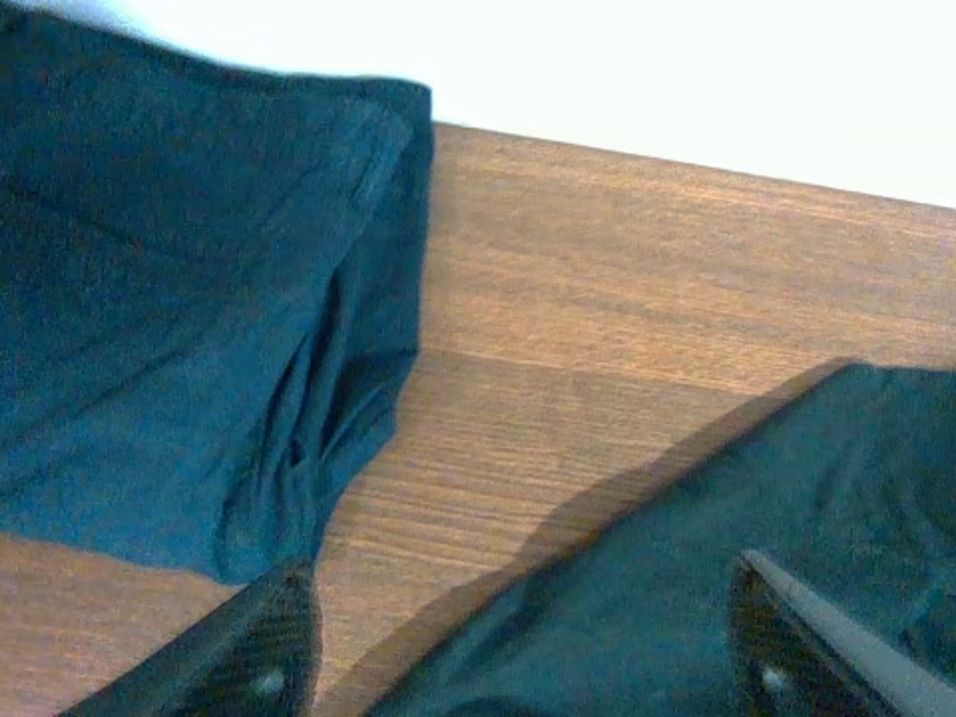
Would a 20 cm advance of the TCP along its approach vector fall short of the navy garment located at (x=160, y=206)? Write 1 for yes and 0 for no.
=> 1
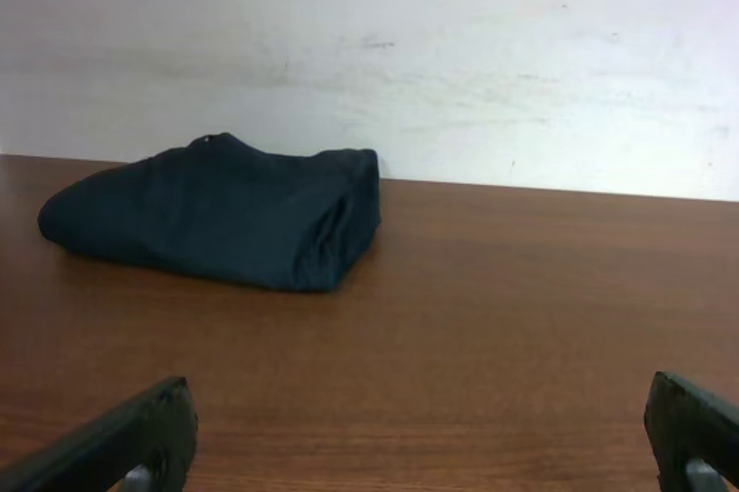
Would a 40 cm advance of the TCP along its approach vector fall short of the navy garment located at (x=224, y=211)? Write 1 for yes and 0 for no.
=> 0
